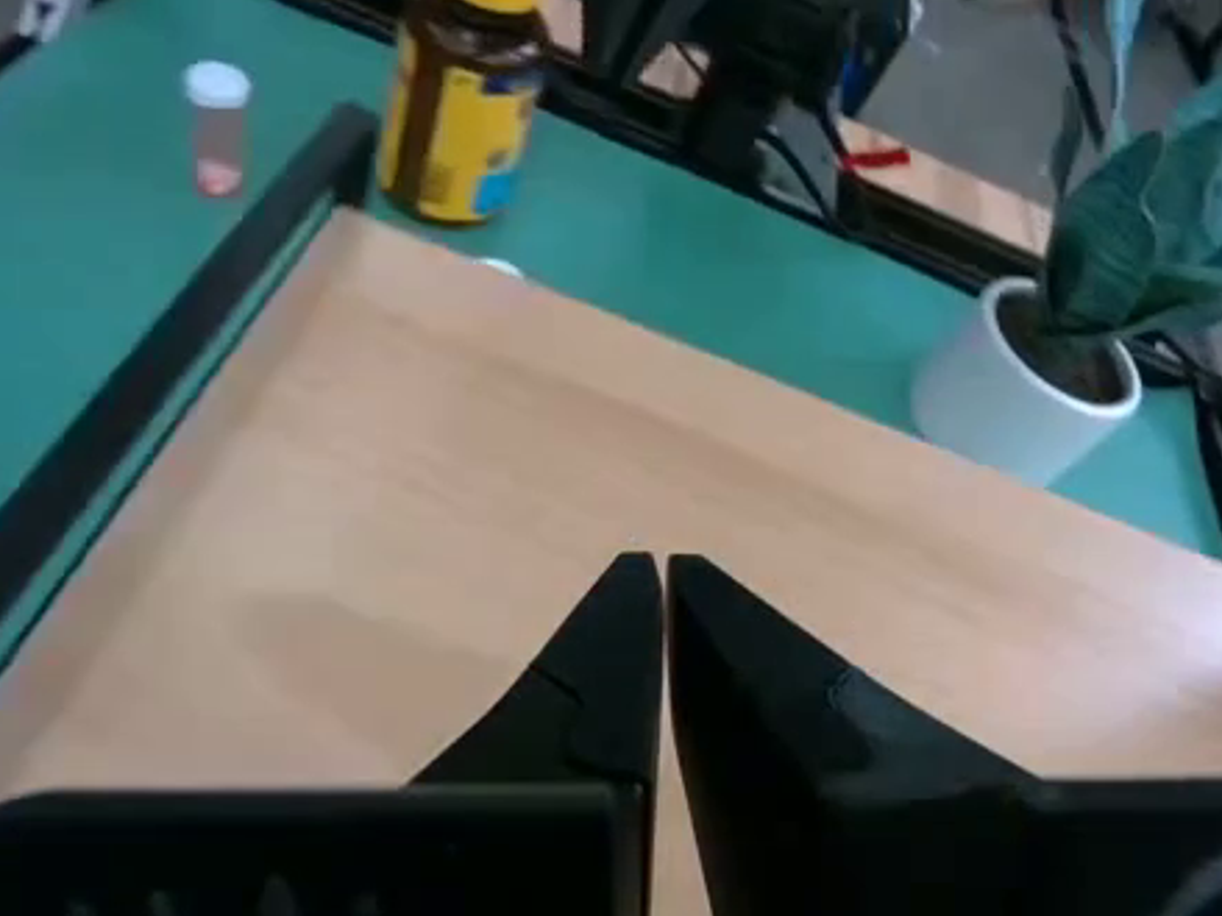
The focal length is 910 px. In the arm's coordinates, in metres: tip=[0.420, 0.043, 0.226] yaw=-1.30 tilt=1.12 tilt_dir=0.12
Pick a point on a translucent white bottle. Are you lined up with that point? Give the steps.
Translucent white bottle: pixel (218, 87)
Spot straight below the gripper: (519, 831)
Gap right in the image ~ -0.141 m
Gap up in the image ~ 0.328 m
Image right, in the arm's axes = (cos(yaw), sin(yaw)) = (cos(-1.30), sin(-1.30)) = (0.267, -0.964)
Image up, in the arm's axes = (-sin(yaw), cos(yaw)) = (0.964, 0.267)
Move = gap right * image right + gap up * image up = -0.141 * (0.267, -0.964) + 0.328 * (0.964, 0.267) = (0.279, 0.224) m
Goal = tip + move = (0.420, 0.043) + (0.279, 0.224) = (0.699, 0.267) m
Length of the move = sqrt(0.279**2 + 0.224**2) = 0.358 m
Lined up (within 0.02 m)? 0.358 >= 0.02, so no
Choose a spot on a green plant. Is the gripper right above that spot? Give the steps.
Green plant: pixel (1151, 260)
Spot straight below the gripper: (519, 831)
Gap right in the image ~ 0.275 m
Gap up in the image ~ 0.277 m
Image right, in the arm's axes = (cos(yaw), sin(yaw)) = (cos(-1.30), sin(-1.30)) = (0.267, -0.964)
Image up, in the arm's axes = (-sin(yaw), cos(yaw)) = (0.964, 0.267)
Move = gap right * image right + gap up * image up = 0.275 * (0.267, -0.964) + 0.277 * (0.964, 0.267) = (0.340, -0.191) m
Goal = tip + move = (0.420, 0.043) + (0.340, -0.191) = (0.760, -0.148) m
Length of the move = sqrt(0.340**2 + (-0.191)**2) = 0.390 m
Lined up (within 0.02 m)? 0.390 >= 0.02, so no
